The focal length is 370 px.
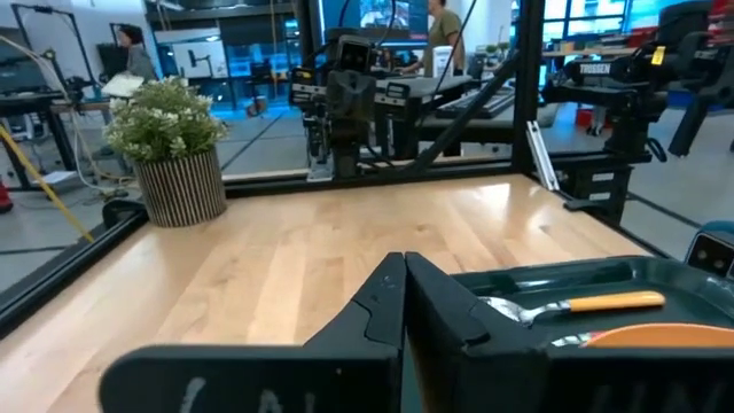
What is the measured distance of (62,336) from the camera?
37.1 centimetres

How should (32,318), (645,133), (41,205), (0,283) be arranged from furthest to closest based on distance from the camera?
(41,205) > (0,283) > (645,133) > (32,318)

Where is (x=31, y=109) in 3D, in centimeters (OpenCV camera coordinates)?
(-316.8, -94.0, 344.0)

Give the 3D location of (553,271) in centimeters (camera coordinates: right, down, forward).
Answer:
(19.4, 6.5, 39.2)

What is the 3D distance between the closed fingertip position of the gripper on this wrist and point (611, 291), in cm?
35.8

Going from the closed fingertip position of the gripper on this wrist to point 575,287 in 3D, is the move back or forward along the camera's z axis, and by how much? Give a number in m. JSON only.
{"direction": "forward", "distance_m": 0.275}

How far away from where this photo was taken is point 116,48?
4307 millimetres

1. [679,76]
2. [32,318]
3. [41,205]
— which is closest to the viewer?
[32,318]

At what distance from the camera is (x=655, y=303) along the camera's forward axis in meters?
0.347

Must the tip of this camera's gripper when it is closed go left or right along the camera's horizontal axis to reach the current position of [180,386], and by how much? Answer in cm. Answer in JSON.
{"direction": "left", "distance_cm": 2.8}

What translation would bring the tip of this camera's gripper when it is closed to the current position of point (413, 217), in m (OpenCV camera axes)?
(0.059, -0.007, 0.483)

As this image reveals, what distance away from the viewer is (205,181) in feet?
2.038

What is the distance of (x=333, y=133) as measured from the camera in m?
0.721

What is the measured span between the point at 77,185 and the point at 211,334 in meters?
4.485

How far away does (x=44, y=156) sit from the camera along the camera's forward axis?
156.81 inches

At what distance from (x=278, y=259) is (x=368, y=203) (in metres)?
0.221

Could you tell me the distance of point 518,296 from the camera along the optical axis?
1.238ft

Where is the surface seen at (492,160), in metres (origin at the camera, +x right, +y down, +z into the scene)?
(0.266, -0.109, 0.806)

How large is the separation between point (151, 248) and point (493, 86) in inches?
25.54

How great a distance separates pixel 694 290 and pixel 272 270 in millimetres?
455

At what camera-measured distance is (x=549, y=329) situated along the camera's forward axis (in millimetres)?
331

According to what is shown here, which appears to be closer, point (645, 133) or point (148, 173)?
point (148, 173)

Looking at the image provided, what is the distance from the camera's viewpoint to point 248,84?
4.860m

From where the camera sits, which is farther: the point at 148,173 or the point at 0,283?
the point at 0,283

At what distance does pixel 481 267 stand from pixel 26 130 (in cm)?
515.2

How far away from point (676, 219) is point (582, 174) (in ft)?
6.819
